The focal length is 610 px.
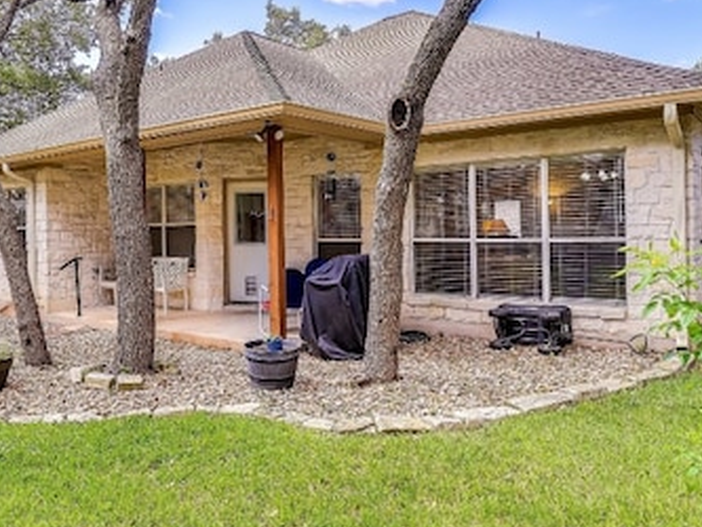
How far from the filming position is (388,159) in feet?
18.3

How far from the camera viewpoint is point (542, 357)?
23.0 feet

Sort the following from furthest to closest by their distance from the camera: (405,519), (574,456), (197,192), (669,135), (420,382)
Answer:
1. (197,192)
2. (669,135)
3. (420,382)
4. (574,456)
5. (405,519)

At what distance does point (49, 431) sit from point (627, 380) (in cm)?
495

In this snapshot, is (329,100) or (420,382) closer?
(420,382)

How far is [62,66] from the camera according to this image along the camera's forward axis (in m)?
14.0

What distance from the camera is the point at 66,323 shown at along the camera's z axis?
351 inches

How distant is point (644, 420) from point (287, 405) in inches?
103

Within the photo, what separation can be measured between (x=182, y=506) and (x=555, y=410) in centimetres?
313

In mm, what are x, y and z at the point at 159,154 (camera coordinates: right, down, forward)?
(-3333, -1882, 10142)

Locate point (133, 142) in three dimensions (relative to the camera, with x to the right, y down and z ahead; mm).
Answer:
(-2100, -1171, 5610)

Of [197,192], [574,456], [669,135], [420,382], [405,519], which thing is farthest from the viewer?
[197,192]

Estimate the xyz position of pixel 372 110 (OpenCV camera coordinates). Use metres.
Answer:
(0.24, -2.11, 8.53)

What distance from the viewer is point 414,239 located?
8428mm

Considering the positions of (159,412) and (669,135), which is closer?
(159,412)

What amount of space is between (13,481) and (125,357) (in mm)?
2296

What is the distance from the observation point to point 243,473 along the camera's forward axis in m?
3.70

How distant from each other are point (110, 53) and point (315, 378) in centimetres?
373

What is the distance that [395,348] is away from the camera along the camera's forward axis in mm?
5713

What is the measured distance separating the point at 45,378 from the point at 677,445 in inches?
208

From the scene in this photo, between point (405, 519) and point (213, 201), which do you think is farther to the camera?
point (213, 201)

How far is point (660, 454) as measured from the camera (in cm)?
424

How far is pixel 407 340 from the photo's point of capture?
7.81 meters
